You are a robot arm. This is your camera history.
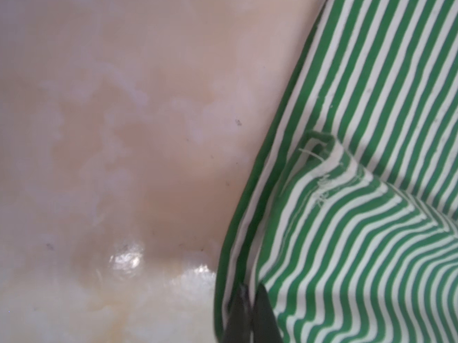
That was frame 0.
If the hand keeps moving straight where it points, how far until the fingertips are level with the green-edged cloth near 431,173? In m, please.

0.05

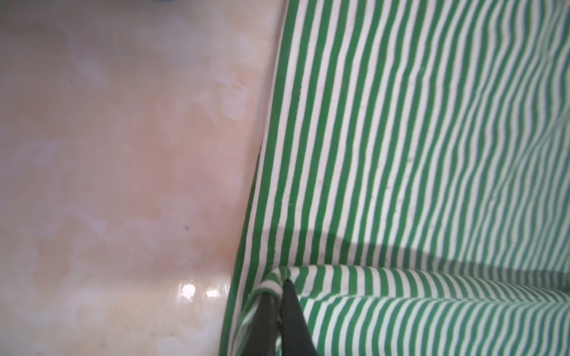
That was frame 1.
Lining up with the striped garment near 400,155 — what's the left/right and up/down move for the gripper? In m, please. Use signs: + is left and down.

(-0.07, -0.05)

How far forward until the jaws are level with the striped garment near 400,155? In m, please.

0.05

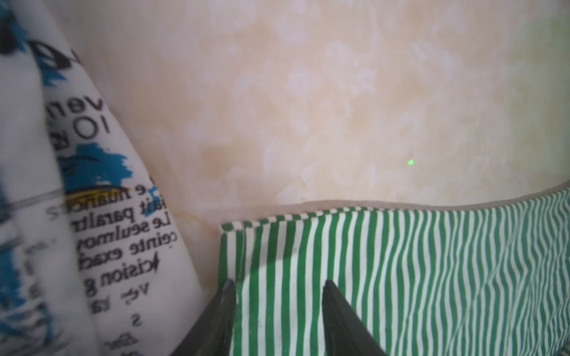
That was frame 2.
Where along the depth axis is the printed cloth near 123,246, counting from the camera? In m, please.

0.07

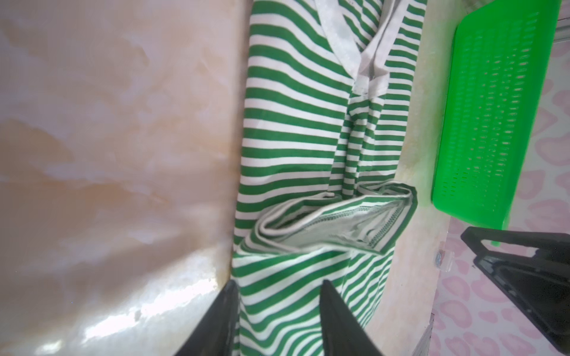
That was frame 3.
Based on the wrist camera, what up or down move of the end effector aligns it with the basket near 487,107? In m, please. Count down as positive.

-0.04

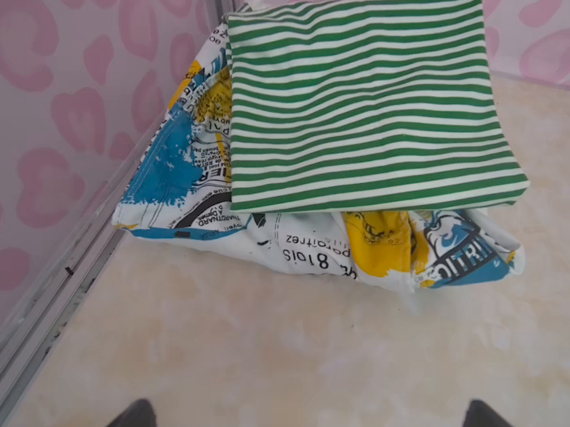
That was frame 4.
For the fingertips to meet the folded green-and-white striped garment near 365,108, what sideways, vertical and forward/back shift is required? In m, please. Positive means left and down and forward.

(-0.05, -0.06, +0.19)

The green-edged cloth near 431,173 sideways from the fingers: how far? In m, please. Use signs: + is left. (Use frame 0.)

-0.10

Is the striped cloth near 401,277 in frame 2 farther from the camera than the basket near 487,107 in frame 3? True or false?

false

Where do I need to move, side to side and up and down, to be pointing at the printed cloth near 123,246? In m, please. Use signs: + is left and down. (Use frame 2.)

(+0.06, -0.03)

